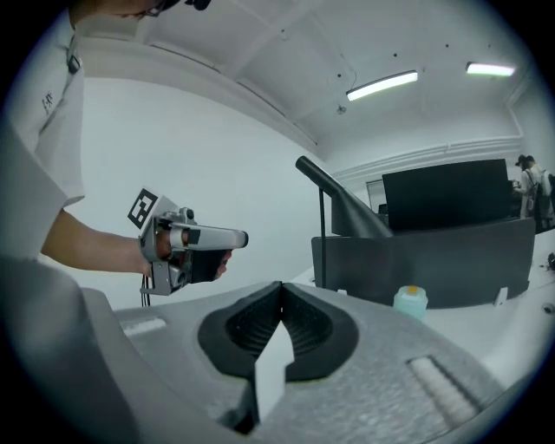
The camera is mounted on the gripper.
The lamp near (340, 205) lies at a distance from the point at (362, 266) of about 25 cm.
Measured from the camera, the closer of the lamp near (340, 205) and the point at (199, 269) is the point at (199, 269).
The point at (257, 296) appears at a camera distance of 8 cm.
The segment joining the point at (199, 269) and the point at (192, 166) has a length of 126 cm.
